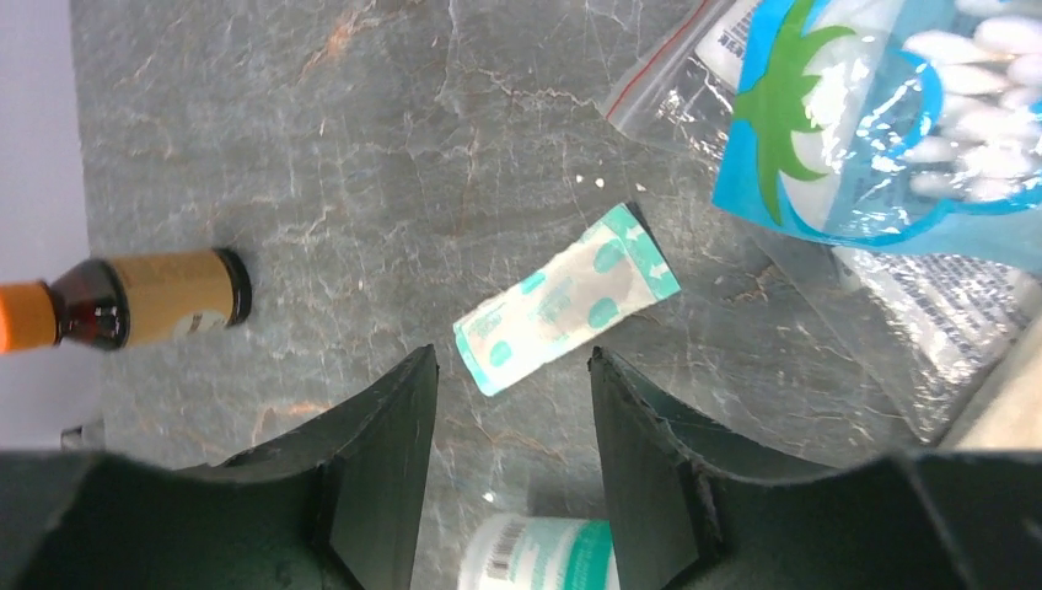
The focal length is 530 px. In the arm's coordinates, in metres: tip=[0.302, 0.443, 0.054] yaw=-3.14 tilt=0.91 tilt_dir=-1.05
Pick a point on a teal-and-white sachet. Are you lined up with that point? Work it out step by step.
Teal-and-white sachet: pixel (606, 277)
Where the gripper would land, going straight down: (574, 333)
Offset right in the picture ≈ 0.011 m
Offset up in the picture ≈ 0.020 m
Picture right, in the arm's axes = (cos(yaw), sin(yaw)) = (cos(-3.14), sin(-3.14)) = (-1.000, -0.002)
Picture up, in the arm's axes = (-sin(yaw), cos(yaw)) = (0.002, -1.000)
Move = offset right × picture right + offset up × picture up = 0.011 × (-1.000, -0.002) + 0.020 × (0.002, -1.000) = (-0.011, -0.020) m
New position = tip + move = (0.302, 0.443) + (-0.011, -0.020) = (0.291, 0.423) m
Distance to move = √((-0.011)² + (-0.020)²) = 0.023 m
Lined up (within 0.02 m)? 0.023 ≥ 0.02, so no
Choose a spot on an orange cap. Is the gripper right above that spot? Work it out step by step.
Orange cap: pixel (27, 310)
Where the gripper would land, going straight down: (574, 333)
Offset right in the picture ≈ -0.200 m
Offset up in the picture ≈ 0.002 m
Picture right, in the arm's axes = (cos(yaw), sin(yaw)) = (cos(-3.14), sin(-3.14)) = (-1.000, -0.002)
Picture up, in the arm's axes = (-sin(yaw), cos(yaw)) = (0.002, -1.000)
Move = offset right × picture right + offset up × picture up = -0.200 × (-1.000, -0.002) + 0.002 × (0.002, -1.000) = (0.200, -0.002) m
New position = tip + move = (0.302, 0.443) + (0.200, -0.002) = (0.502, 0.441) m
Distance to move = √(0.200² + (-0.002)²) = 0.200 m
Lined up (within 0.02 m)? 0.200 ≥ 0.02, so no
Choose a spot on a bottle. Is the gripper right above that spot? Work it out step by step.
Bottle: pixel (135, 300)
Where the gripper would land, going straight down: (574, 333)
Offset right in the picture ≈ -0.193 m
Offset up in the picture ≈ 0.003 m
Picture right, in the arm's axes = (cos(yaw), sin(yaw)) = (cos(-3.14), sin(-3.14)) = (-1.000, -0.002)
Picture up, in the arm's axes = (-sin(yaw), cos(yaw)) = (0.002, -1.000)
Move = offset right × picture right + offset up × picture up = -0.193 × (-1.000, -0.002) + 0.003 × (0.002, -1.000) = (0.193, -0.003) m
New position = tip + move = (0.302, 0.443) + (0.193, -0.003) = (0.495, 0.440) m
Distance to move = √(0.193² + (-0.003)²) = 0.193 m
Lined up (within 0.02 m)? 0.193 ≥ 0.02, so no
